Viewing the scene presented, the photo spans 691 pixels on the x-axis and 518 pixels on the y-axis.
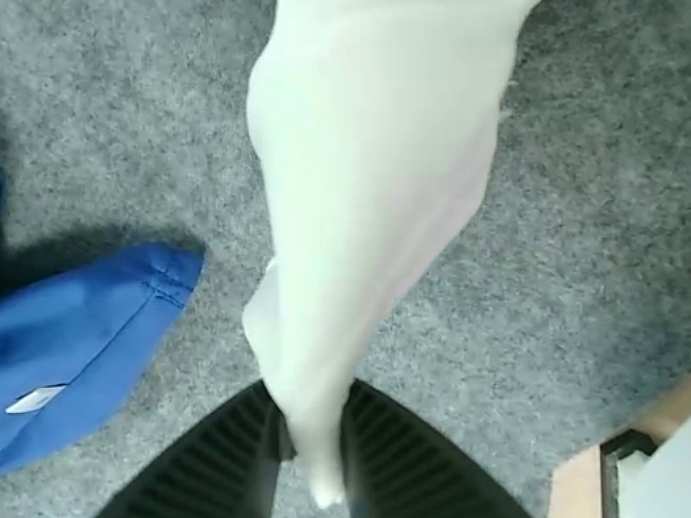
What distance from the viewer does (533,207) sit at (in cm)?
19.8

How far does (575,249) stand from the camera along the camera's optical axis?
0.200 metres

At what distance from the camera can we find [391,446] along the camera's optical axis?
0.346 feet

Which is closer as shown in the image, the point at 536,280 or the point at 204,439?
the point at 204,439

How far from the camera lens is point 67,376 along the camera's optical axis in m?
0.204

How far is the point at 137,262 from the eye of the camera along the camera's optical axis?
0.201m

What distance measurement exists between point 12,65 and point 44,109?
0.056 ft

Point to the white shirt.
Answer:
[377, 159]

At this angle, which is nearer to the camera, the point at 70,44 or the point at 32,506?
the point at 70,44

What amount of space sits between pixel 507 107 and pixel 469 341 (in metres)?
0.081

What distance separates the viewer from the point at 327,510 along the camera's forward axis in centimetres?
24.5

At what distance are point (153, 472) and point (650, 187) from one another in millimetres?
172

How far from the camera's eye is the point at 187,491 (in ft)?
0.303

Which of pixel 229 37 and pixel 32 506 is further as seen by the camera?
pixel 32 506

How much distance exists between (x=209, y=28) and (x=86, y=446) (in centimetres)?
17.5

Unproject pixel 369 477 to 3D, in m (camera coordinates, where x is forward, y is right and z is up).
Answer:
(0.099, 0.004, -0.037)

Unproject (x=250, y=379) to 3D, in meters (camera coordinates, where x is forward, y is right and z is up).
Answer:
(0.229, -0.037, -0.047)

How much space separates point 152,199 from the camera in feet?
0.695
